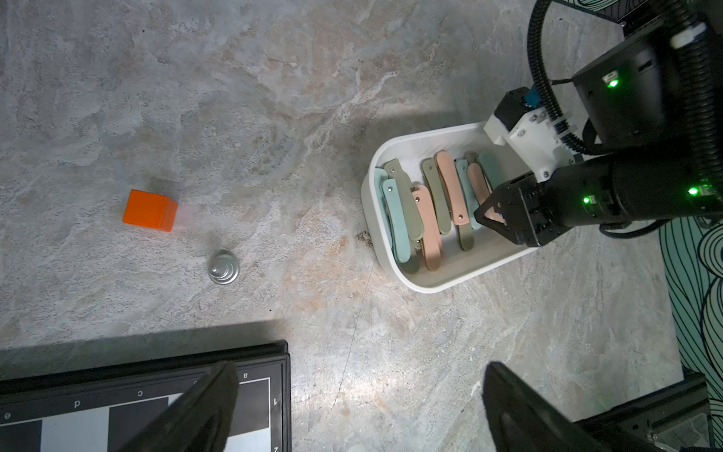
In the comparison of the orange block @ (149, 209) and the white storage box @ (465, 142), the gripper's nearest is the orange block.
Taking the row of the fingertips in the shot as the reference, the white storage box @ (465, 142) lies above it.
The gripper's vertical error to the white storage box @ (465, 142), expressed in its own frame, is 0.033 m up.
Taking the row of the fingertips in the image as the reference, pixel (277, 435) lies below it.
